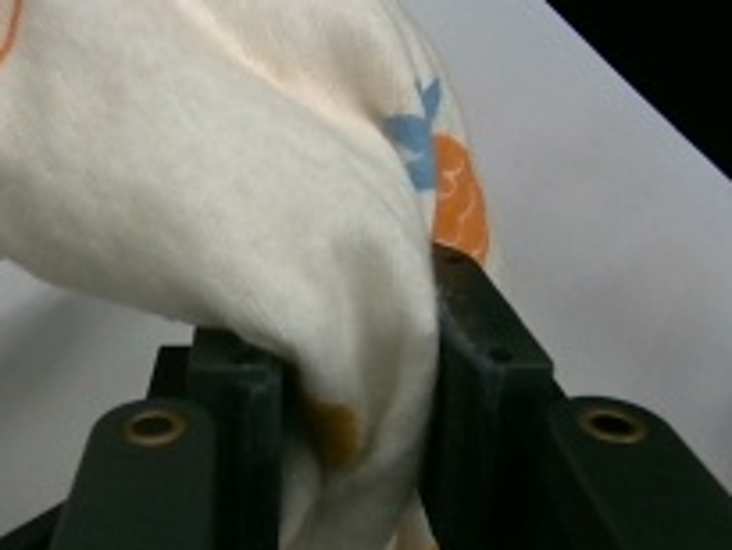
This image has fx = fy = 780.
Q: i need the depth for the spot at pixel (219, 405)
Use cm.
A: Approx. 7.4 centimeters.
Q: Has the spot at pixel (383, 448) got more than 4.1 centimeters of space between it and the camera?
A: Yes.
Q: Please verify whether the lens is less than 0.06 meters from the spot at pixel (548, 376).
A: No.
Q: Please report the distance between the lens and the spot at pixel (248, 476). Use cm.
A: Approx. 7.4 centimeters.
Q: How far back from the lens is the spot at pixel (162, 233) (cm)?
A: Approx. 6.9 centimeters.
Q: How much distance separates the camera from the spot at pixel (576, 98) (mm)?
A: Approx. 447 millimeters.
